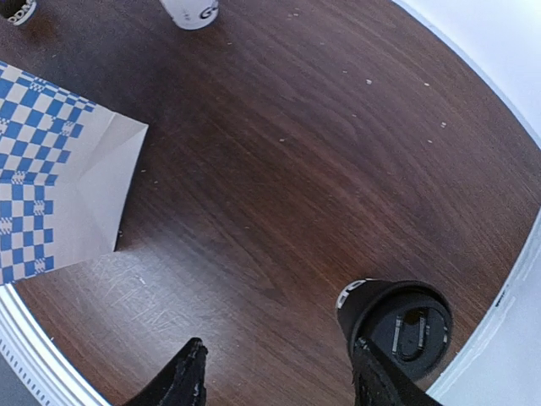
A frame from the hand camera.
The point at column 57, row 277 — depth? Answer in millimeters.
289 millimetres
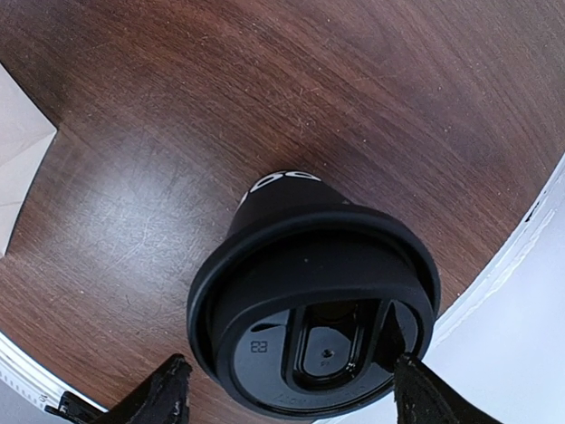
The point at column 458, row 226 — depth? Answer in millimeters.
206 millimetres
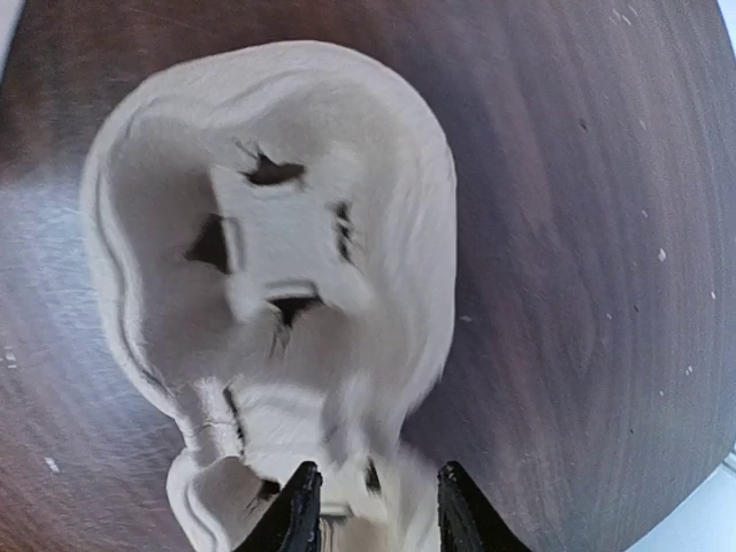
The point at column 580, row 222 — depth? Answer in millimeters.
169 millimetres
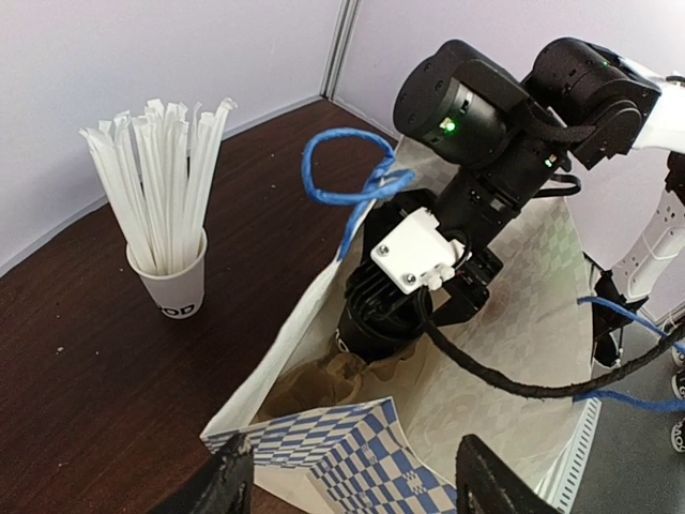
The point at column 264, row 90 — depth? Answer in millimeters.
680 millimetres
